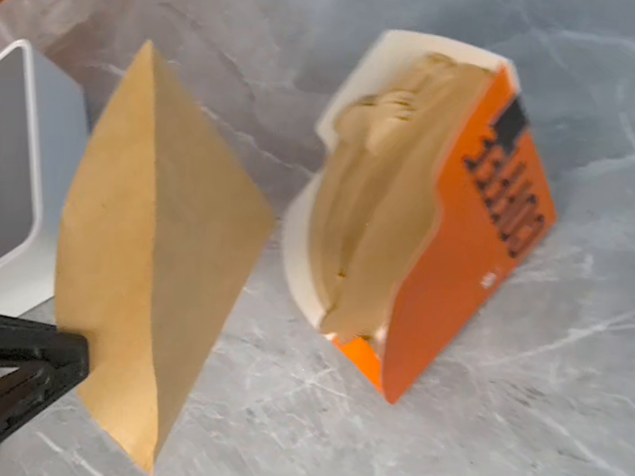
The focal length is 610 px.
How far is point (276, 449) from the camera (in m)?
0.34
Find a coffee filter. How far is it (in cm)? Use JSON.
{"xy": [151, 248], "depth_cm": 16.9}
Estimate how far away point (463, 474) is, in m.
0.29
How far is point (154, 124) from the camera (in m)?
0.16
